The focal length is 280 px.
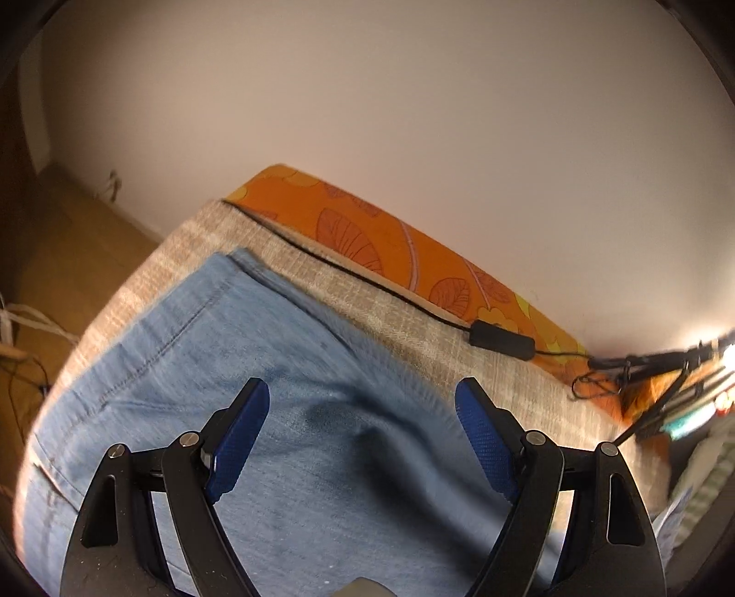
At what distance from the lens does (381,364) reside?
7.23 inches

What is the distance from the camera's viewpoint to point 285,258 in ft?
0.679

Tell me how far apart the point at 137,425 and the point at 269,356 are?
0.322ft

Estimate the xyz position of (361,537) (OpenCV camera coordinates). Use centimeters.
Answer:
(-0.1, 13.5, 12.2)

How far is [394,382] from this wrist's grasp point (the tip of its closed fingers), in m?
0.057

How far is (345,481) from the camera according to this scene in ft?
0.457

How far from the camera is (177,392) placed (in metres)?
0.130

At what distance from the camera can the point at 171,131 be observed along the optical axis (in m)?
0.268

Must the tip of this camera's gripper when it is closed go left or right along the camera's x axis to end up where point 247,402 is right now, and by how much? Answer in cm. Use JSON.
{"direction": "left", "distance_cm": 4.3}

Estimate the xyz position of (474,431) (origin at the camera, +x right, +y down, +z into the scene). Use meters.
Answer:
(0.039, 0.046, 0.087)

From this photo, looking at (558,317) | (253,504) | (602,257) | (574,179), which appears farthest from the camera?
(558,317)

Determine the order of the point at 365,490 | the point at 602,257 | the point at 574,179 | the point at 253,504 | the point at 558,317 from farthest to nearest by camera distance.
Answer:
the point at 558,317 > the point at 602,257 > the point at 574,179 > the point at 365,490 > the point at 253,504

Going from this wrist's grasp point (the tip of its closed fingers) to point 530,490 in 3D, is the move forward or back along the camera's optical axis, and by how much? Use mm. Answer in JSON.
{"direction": "back", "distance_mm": 81}

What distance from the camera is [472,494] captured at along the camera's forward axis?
154 millimetres

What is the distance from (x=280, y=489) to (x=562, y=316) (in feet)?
1.043

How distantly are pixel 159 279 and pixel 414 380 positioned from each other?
0.196 meters

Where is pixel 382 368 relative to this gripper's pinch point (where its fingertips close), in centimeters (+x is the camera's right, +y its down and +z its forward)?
(1.3, 0.8, 5.2)

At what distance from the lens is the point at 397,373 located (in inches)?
7.27

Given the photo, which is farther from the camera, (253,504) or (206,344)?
(206,344)

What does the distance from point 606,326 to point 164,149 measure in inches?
25.21

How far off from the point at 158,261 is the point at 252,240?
7.8cm

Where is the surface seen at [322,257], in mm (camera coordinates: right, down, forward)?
(-32, -35, 215)

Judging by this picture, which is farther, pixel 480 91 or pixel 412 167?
pixel 412 167

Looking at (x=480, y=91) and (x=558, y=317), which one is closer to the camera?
(x=480, y=91)

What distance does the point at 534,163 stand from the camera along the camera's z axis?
17.5cm

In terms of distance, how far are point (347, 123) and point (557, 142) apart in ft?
0.575

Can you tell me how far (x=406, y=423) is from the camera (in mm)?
170
